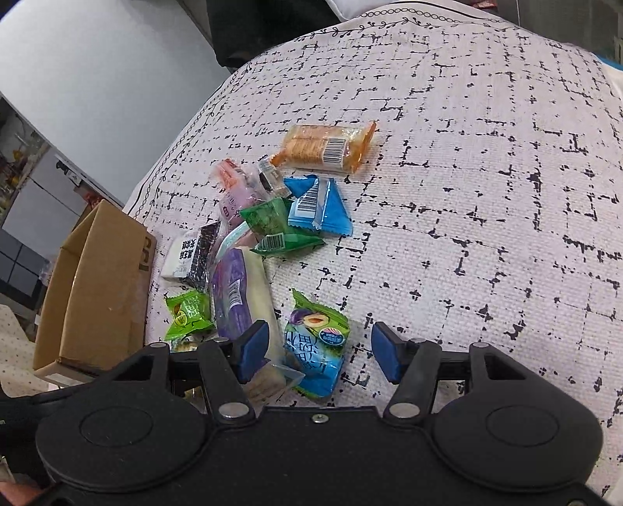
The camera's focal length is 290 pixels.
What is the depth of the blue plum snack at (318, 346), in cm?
16.2
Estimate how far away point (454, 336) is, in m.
0.136
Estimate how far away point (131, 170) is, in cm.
110.4
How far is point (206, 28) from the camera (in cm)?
103.6
